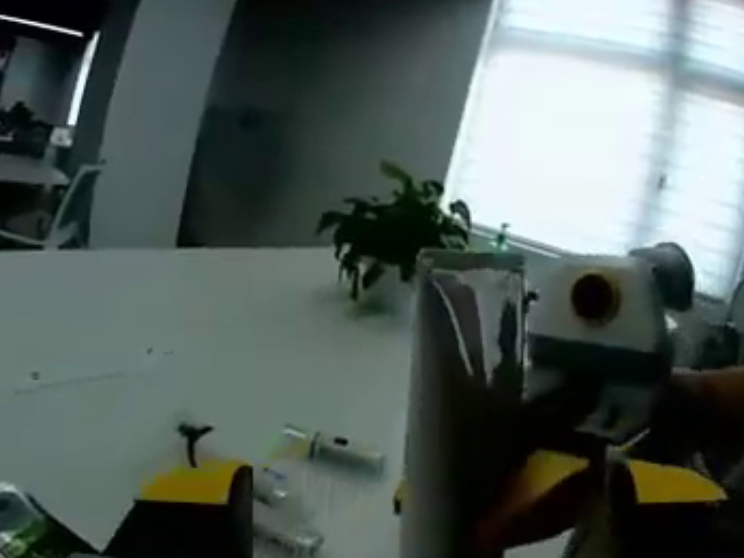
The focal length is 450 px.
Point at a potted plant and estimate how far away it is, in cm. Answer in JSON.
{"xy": [378, 235], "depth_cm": 106.2}
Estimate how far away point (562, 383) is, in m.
0.224
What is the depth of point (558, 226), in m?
2.478
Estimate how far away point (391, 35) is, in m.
2.868
